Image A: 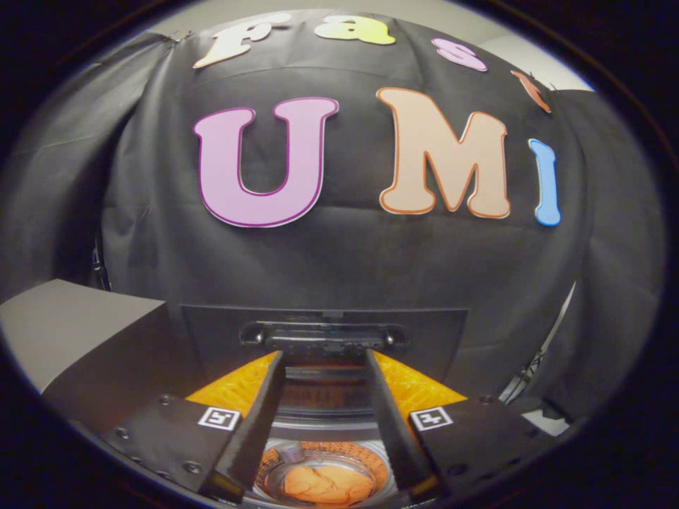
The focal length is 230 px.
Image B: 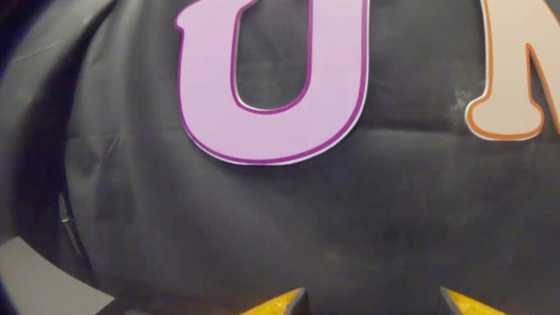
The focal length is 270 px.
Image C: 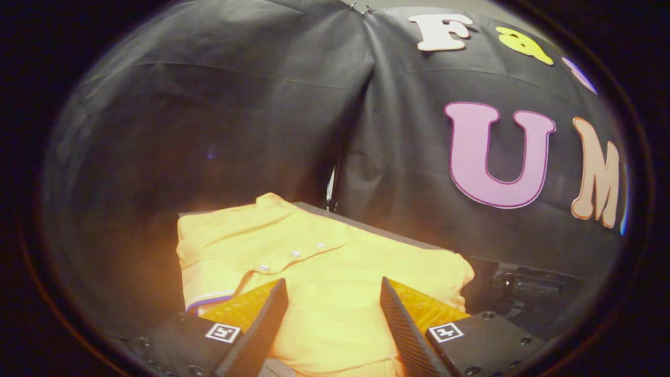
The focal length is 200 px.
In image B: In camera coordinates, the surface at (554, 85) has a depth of 0.177 m.
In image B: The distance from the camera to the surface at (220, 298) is 0.403 m.
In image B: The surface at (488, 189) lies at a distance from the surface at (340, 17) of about 0.281 m.
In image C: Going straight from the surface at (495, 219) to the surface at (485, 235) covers 0.056 m.
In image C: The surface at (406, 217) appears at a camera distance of 0.555 m.
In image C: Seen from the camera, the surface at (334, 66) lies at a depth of 0.487 m.
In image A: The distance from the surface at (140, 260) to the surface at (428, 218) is 0.657 m.
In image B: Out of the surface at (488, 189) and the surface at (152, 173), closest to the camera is the surface at (488, 189).
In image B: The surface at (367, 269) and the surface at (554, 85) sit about 0.361 m from each other.
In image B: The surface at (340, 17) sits 0.253 m from the camera.
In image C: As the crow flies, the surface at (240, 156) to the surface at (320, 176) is 0.243 m.
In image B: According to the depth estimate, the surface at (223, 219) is 0.370 m from the camera.
